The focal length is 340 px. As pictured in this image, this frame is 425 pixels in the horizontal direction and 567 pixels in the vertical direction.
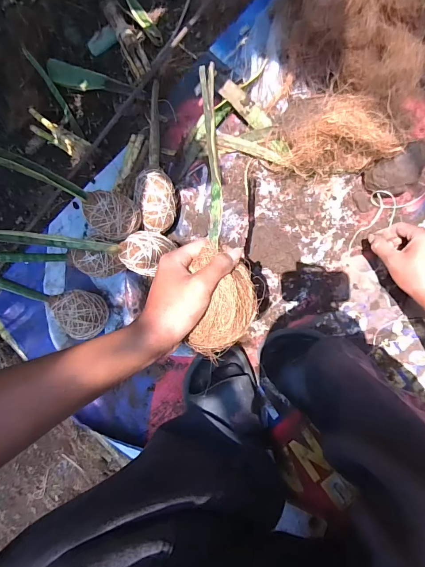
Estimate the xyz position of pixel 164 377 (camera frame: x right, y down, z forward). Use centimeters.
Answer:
(-8.1, 15.7, 58.1)

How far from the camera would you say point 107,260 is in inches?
21.03

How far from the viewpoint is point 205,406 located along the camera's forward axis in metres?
0.511

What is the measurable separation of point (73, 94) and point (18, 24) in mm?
175

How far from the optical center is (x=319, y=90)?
50.6 cm

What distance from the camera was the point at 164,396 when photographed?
0.587 m

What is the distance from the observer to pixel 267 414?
0.560 metres

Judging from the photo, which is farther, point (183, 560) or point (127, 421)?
point (127, 421)

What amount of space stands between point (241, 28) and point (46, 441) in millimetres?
791

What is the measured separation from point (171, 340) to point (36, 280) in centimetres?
44.4

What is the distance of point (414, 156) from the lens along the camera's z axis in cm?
47.2

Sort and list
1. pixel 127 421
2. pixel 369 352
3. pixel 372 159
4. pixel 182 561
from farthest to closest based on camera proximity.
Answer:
pixel 127 421, pixel 369 352, pixel 372 159, pixel 182 561

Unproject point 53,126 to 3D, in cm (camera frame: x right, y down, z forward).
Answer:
(-28.4, -28.1, 60.2)

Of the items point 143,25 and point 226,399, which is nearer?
point 226,399

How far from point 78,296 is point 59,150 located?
294mm

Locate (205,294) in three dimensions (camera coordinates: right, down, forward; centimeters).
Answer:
(-0.6, 1.0, 30.8)

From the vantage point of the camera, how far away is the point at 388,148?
1.441 ft

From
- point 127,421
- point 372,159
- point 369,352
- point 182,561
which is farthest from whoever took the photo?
point 127,421

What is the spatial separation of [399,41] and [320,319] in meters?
0.377

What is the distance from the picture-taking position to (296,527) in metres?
0.556

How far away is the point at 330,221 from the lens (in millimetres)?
552

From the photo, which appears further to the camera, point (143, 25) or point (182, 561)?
point (143, 25)

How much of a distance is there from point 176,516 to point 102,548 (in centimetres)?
7.4
